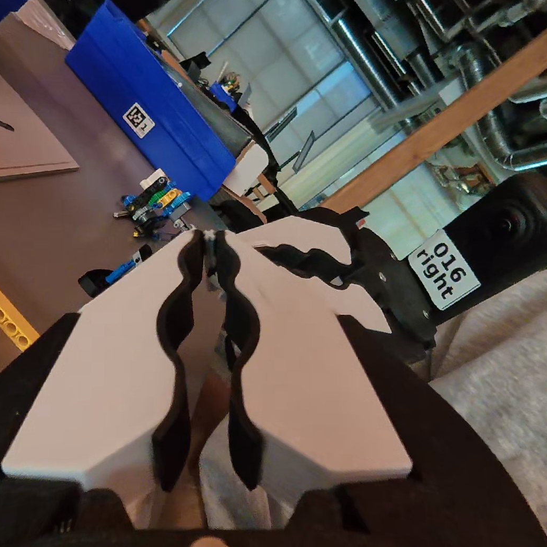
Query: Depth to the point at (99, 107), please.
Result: About 57.5 centimeters from the camera.
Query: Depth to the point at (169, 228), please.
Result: About 48.2 centimeters from the camera.
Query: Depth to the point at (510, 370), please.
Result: About 30.8 centimeters from the camera.
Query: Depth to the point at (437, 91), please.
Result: About 416.2 centimeters from the camera.
